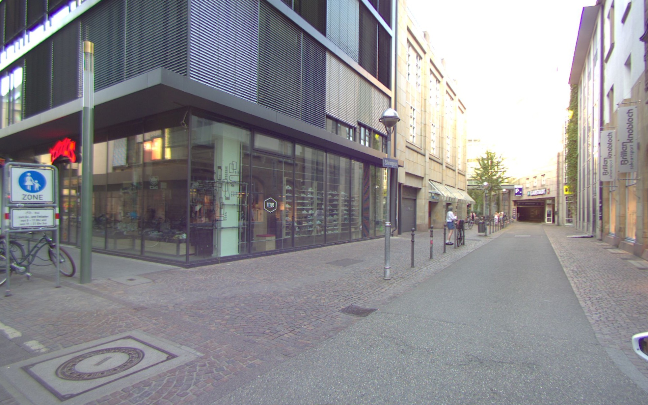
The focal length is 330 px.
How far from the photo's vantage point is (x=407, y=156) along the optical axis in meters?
21.9

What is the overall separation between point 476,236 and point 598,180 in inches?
273

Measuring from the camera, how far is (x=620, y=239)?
43.3 feet

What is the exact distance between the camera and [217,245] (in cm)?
947

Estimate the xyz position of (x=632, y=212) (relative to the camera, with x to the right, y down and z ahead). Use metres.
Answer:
(10.54, 0.24, 11.43)

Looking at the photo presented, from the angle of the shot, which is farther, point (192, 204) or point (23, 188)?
point (192, 204)

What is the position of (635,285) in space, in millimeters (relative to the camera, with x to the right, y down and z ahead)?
(6103, 1532, 6576)

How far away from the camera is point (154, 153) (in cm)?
1230

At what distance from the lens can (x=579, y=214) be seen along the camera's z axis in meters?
25.6

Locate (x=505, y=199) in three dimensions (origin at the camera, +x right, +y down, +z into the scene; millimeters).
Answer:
(29783, -873, 55197)

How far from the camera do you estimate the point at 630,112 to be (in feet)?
37.1

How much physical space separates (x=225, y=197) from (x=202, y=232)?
1.20 metres

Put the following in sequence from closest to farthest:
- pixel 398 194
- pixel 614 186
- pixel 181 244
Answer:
pixel 181 244
pixel 614 186
pixel 398 194

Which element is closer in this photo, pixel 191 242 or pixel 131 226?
pixel 191 242

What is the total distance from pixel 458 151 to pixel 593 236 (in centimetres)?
2052

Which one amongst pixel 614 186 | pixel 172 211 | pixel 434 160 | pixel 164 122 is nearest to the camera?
pixel 164 122

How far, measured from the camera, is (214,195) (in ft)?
31.2

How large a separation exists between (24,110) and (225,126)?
1065 centimetres

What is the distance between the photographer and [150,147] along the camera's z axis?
39.2 ft

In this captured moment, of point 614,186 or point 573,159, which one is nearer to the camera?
point 614,186

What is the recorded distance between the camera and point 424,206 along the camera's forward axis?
82.2 feet

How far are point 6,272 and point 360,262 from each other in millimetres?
7583

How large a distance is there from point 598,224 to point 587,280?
1422 centimetres
